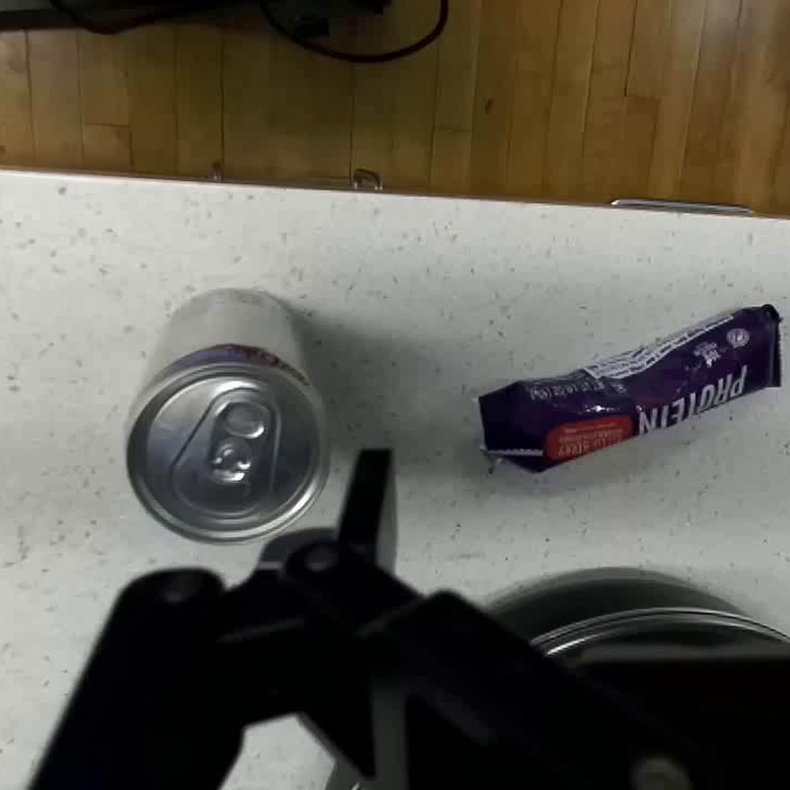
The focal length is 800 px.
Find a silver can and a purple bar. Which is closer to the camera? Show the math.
Silver can: pixel (228, 425), depth ≈ 21.8 cm
Purple bar: pixel (634, 393), depth ≈ 34.2 cm
Compare the depths: 21.8 < 34.2
Closer to the camera: silver can
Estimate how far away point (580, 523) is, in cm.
38.1
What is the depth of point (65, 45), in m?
1.095
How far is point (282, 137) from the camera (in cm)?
119.3
